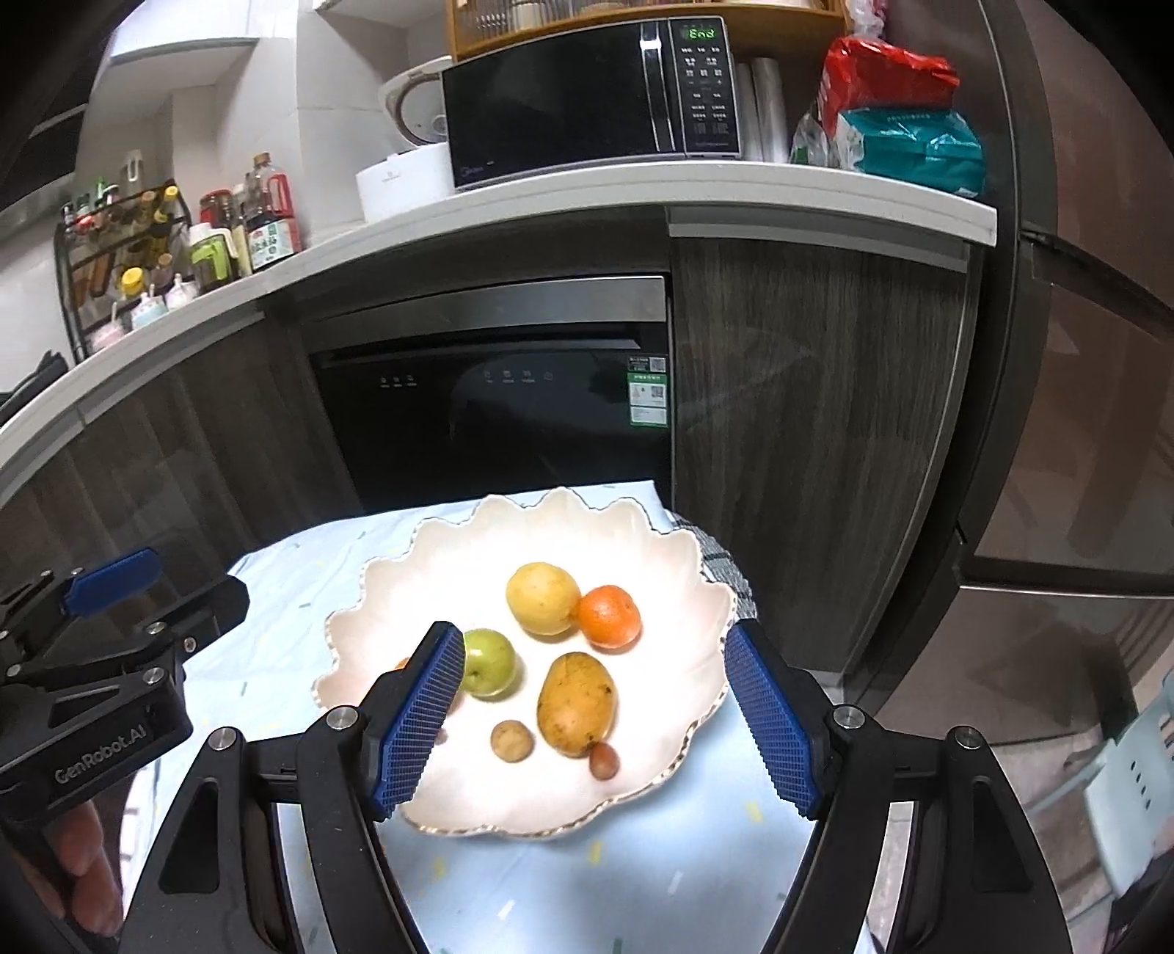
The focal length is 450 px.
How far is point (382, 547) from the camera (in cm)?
45.4
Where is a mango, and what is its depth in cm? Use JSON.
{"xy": [577, 704], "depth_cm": 25.1}
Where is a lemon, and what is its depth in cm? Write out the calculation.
Pixel: (543, 597)
Edges: (535, 637), (548, 563)
Size in pixels = √((548 − 535)² + (637 − 563)²) = 75 px
Physical size ≈ 5.5 cm
Distance from the camera = focal length × physical size / size in pixels = 450 × 5.5 / 75 = 33.0 cm
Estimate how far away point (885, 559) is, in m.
0.514
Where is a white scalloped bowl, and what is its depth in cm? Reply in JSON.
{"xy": [660, 557], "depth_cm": 33.7}
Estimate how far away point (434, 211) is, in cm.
39.7
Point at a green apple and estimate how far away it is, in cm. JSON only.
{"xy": [489, 660], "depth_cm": 27.9}
